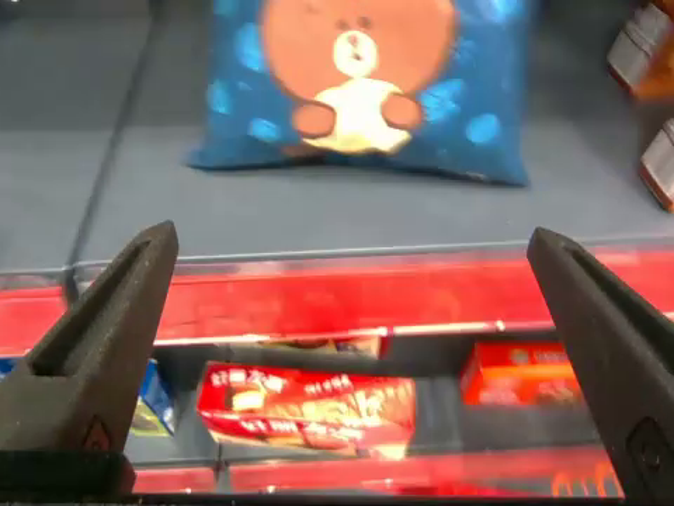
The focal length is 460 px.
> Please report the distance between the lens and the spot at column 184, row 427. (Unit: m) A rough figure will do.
0.62 metres
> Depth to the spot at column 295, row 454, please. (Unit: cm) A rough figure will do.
61 centimetres
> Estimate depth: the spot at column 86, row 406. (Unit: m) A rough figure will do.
0.07 metres
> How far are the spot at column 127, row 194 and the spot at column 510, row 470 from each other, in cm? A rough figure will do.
58 centimetres
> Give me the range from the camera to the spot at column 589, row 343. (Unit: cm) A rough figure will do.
10 centimetres
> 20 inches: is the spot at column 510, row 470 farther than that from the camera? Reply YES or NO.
YES
